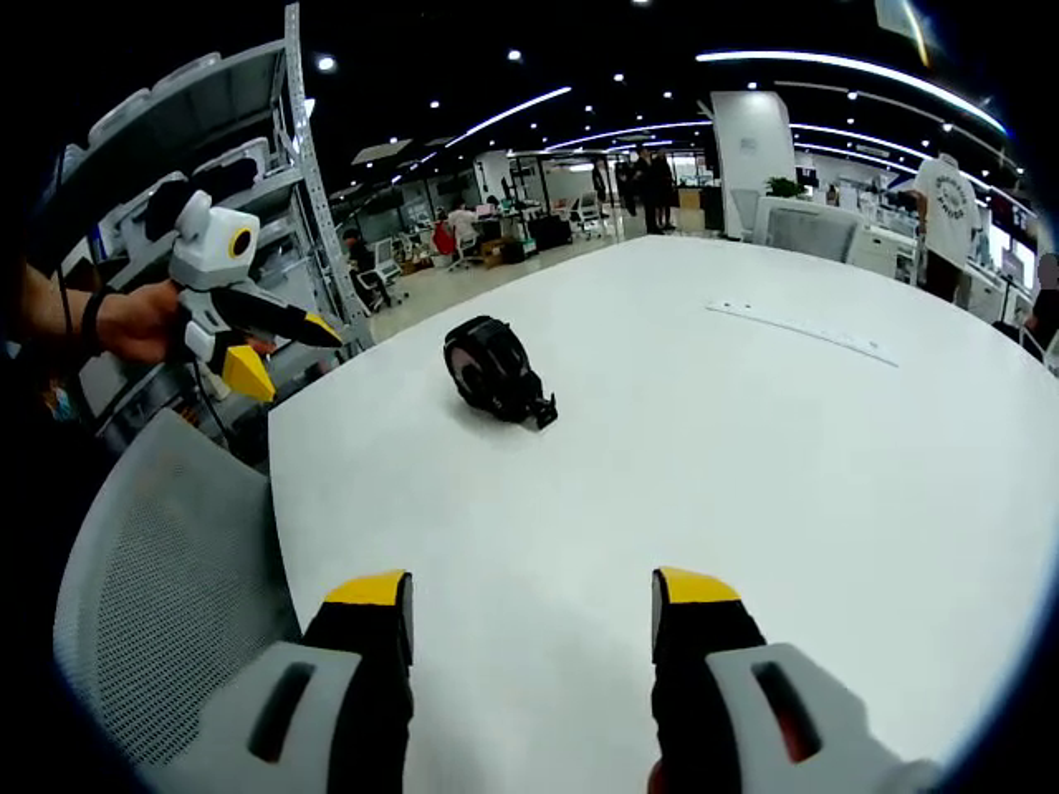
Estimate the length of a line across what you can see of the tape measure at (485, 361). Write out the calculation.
True span ≈ 10.5 cm
Endpoints: (463, 323), (522, 422)
Span in the image = √((522 − 463)² + (422 − 323)²) = 115 px
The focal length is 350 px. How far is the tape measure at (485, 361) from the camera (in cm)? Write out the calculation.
Distance = focal length × true span / span in the image = 350 × 10.5 / 115 = 32.0 cm
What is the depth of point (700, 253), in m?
0.73
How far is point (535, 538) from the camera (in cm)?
21.2
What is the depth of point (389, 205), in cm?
502.6
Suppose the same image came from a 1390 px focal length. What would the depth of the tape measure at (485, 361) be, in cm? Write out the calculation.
Distance = focal length × true span / span in the image = 1390 × 10.5 / 115 = 126.9 cm
